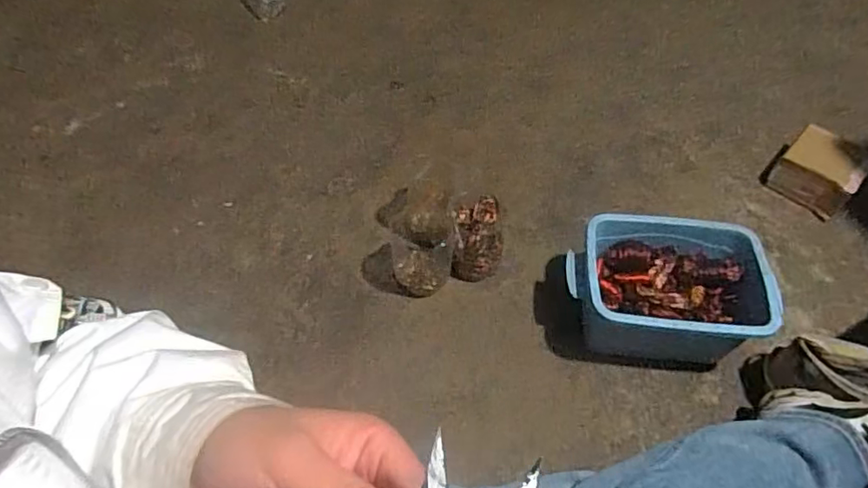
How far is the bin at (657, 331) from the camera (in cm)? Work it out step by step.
Endpoints: (566, 282), (782, 296)
True size ≈ 33.6 cm
Size in pixels = √((782 − 566)² + (296 − 282)²) = 216 px
Focal length ≈ 550 px
Depth = focal length × true size / size in pixels = 550 × 33.6 / 216 = 85.6 cm
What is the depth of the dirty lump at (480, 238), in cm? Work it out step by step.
Endpoints: (480, 196), (476, 282)
True size ≈ 15.2 cm
Size in pixels = √((480 − 476)² + (282 − 196)²) = 86 px
Depth = focal length × true size / size in pixels = 550 × 15.2 / 86 = 97.2 cm
